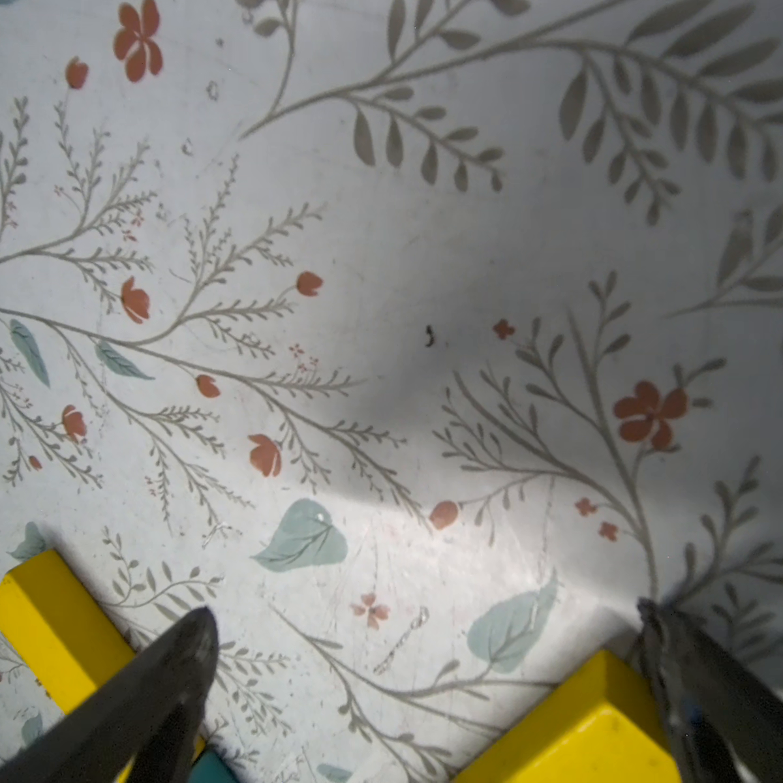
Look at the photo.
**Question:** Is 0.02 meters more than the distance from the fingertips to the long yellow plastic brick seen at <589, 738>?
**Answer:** No

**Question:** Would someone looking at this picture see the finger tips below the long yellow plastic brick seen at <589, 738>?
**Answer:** No

